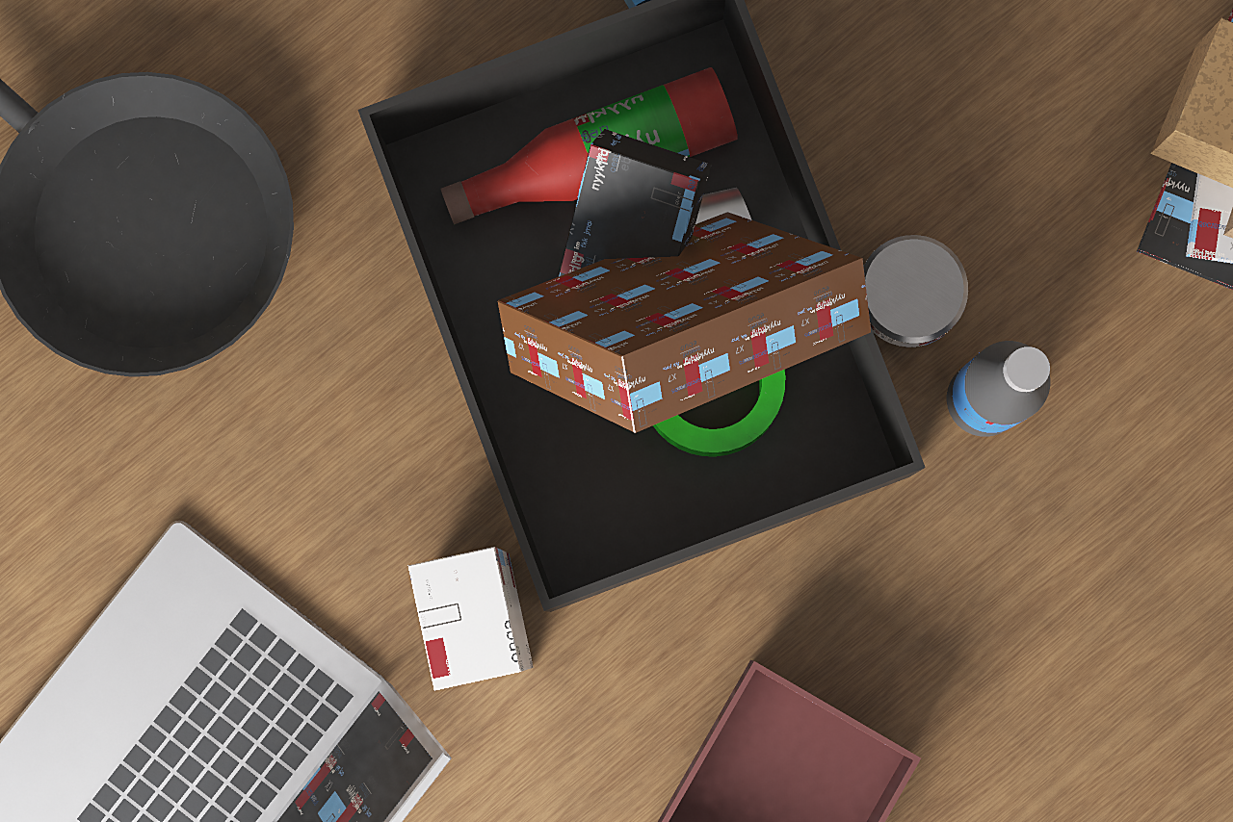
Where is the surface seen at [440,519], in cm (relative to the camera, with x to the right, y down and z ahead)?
(-13.8, 8.5, 195.1)

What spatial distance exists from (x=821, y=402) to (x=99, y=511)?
1.885 ft

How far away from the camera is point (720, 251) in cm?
182.1

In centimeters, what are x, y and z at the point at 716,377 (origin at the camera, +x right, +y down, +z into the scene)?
(6.9, -2.3, 172.2)

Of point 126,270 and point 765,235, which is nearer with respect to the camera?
point 765,235

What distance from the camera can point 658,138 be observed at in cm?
191.3

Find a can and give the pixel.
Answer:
[914, 290]

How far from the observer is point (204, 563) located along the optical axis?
193.9 cm

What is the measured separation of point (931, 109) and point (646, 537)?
0.41m

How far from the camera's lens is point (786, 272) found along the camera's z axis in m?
1.76

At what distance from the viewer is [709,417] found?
1951 mm

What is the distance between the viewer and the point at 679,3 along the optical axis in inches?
73.79

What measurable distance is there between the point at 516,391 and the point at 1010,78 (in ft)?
1.52

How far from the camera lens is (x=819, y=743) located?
1.93 metres

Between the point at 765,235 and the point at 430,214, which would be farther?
the point at 430,214

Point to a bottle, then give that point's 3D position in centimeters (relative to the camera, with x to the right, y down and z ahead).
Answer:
(564, 146), at (-4.0, -20.4, 191.2)

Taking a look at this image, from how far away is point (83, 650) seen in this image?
6.348 ft

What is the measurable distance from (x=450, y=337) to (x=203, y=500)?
0.26 metres
